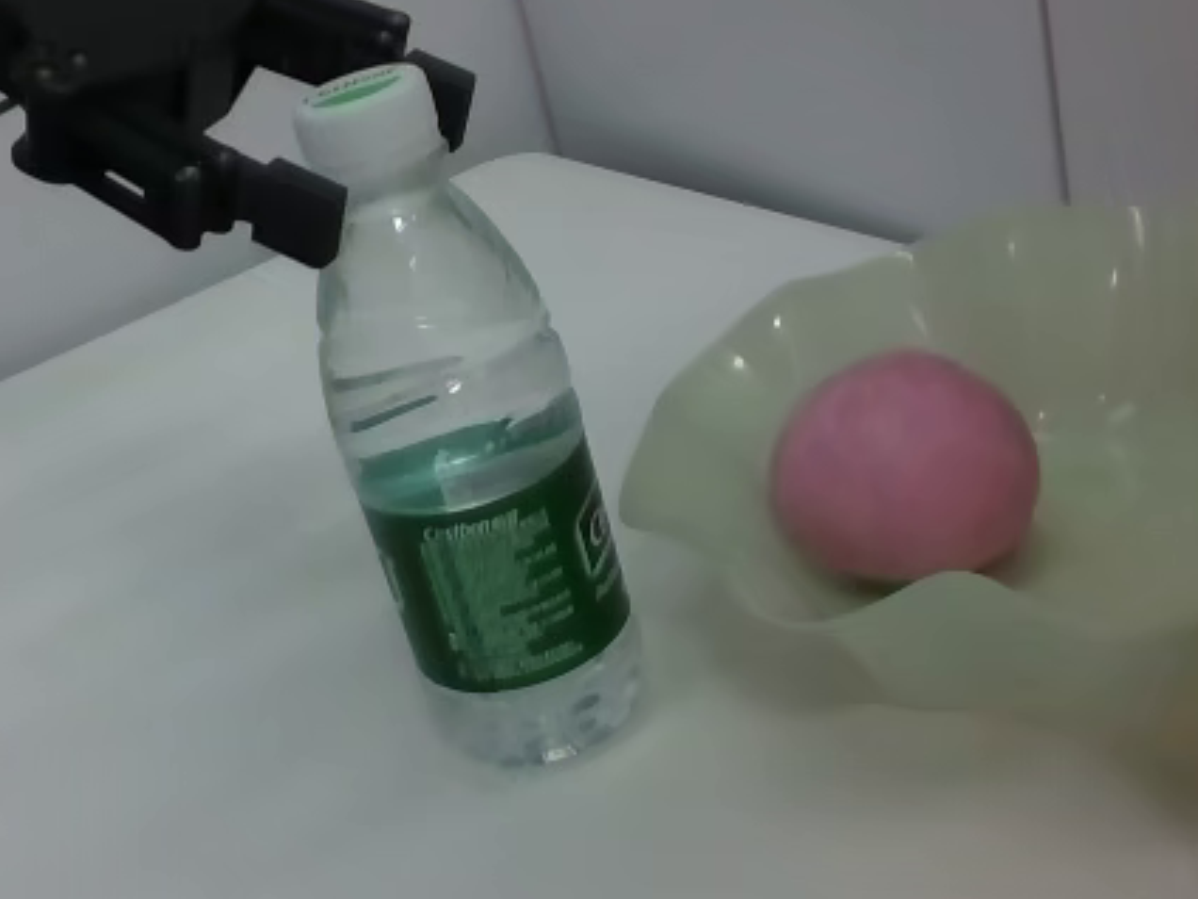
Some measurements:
Give me the width of the bottle, please. Use centimetres. Just the number.
5.6
Give an estimate of the distance between the bottle @ (x=442, y=351) and the pale green translucent fruit plate @ (x=1131, y=326). Use centimetres. Just the number.
22.2
If you measured the bottle with a tape, what would you get along its longest side? Use centimetres. Just the number.
17.9
Between the pale green translucent fruit plate and the bottle, which is at greater depth?
pale green translucent fruit plate
